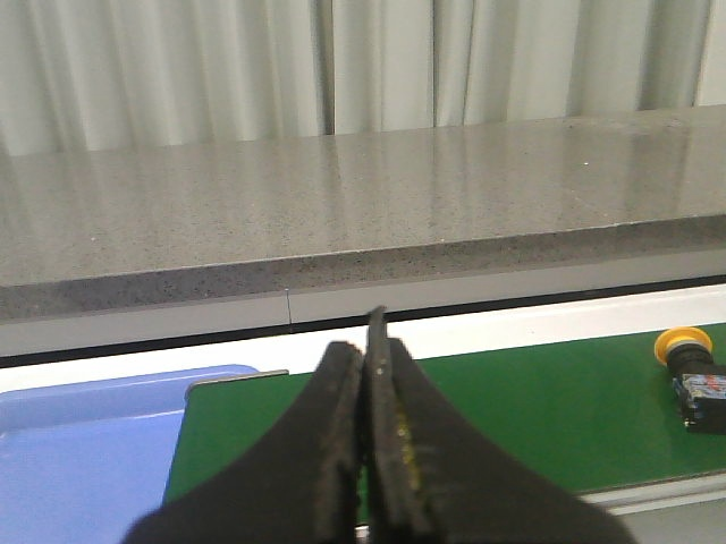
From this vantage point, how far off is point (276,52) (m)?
Estimated at 1.11 metres.
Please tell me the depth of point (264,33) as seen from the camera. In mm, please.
About 1088 millimetres.
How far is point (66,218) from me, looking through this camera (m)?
Looks like 0.75 metres.
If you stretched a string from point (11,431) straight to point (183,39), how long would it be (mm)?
Approximately 803 millimetres.
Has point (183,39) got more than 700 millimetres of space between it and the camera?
Yes.
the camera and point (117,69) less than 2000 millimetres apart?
Yes.
